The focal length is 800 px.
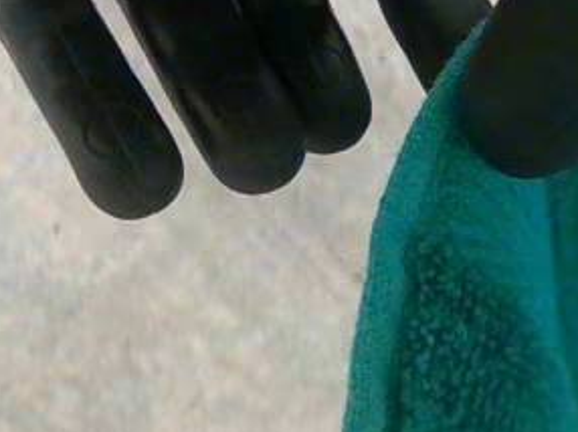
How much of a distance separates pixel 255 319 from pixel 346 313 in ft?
0.260

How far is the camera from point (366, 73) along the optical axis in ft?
2.278

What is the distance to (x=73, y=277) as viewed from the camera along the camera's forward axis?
2.073ft

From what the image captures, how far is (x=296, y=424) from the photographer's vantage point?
66.4 cm

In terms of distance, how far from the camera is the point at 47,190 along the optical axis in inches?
24.83

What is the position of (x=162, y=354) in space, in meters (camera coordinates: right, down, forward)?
(-0.100, 0.110, 0.643)

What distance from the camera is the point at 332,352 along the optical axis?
675mm

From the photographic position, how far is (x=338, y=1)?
2.274 feet

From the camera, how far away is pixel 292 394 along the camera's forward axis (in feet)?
2.179

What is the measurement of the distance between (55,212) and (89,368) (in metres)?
0.124

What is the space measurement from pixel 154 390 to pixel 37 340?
98mm

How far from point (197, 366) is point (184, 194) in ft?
0.456

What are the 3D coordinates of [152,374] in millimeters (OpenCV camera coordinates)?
(-107, 125, 641)

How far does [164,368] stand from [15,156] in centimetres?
20.3

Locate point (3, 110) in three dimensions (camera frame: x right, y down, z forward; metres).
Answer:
(-0.221, -0.083, 0.627)

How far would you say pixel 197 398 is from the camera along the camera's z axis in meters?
0.647

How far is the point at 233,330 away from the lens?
0.657 meters
